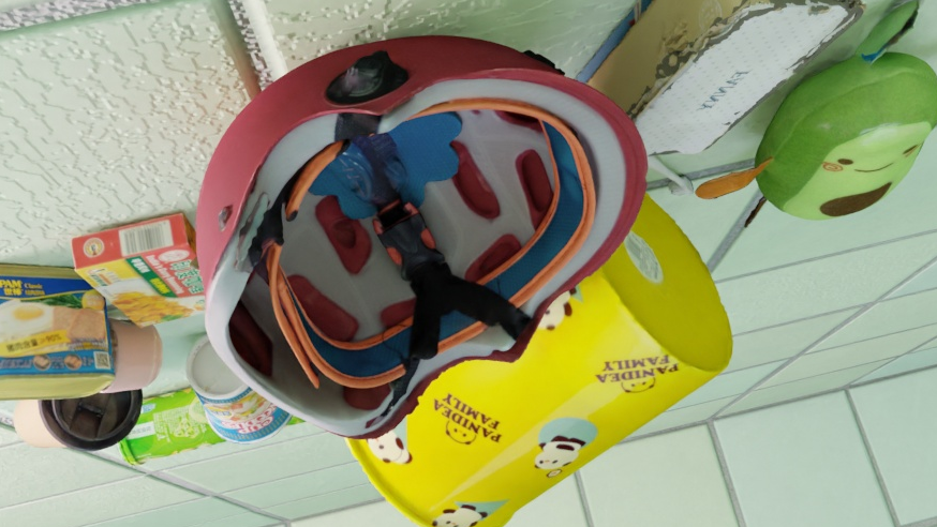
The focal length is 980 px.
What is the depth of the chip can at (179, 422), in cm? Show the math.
Opposite edges: (119, 448), (210, 425)
True size across the view ~ 10.5 cm
Apparent size = sqrt((210 - 119)**2 + (448 - 425)**2) = 94 px
Depth = focal length * true size / apparent size = 980 * 10.5 / 94 = 109.5 cm
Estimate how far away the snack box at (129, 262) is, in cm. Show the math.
Opposite edges: (74, 270), (195, 244)
True size across the view ~ 9.1 cm
Apparent size = sqrt((195 - 74)**2 + (270 - 244)**2) = 124 px
Depth = focal length * true size / apparent size = 980 * 9.1 / 124 = 71.9 cm
